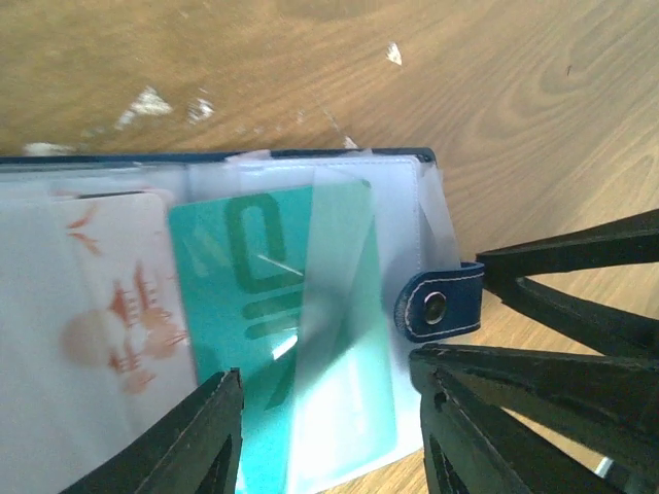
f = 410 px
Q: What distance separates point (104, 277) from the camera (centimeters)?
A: The camera is 8.5 centimeters from point (104, 277).
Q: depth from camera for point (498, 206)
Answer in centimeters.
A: Around 16.1 centimeters.
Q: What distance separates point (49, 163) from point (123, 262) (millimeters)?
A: Looks like 27 millimeters.
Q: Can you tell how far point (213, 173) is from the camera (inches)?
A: It's about 3.8 inches away.
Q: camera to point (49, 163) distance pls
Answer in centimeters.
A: It's about 8.7 centimeters away.
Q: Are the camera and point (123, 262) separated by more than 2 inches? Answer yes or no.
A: Yes
